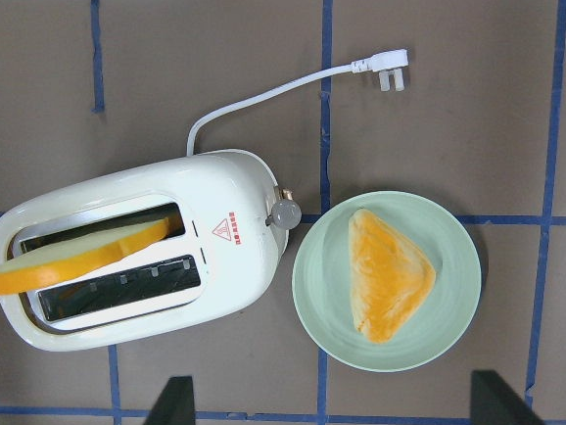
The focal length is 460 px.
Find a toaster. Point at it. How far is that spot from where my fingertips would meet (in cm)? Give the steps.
Where the fingertips would meet: pixel (329, 382), depth: about 16.0 cm
Toaster: pixel (213, 266), depth: about 34.7 cm
Forward = object depth - fingertip depth = 34.7 - 16.0 = 18.7 cm
Right of the fingertips: about -7.4 cm
Down from the fingertips: about -2.1 cm
Distance = sqrt(forward^2 + right^2 + down^2) = sqrt(18.7^2 + (-7.4)^2 + (-2.1)^2) = 20.2 cm
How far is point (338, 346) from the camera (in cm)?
50.3
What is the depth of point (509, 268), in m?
0.497
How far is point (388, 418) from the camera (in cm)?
53.1
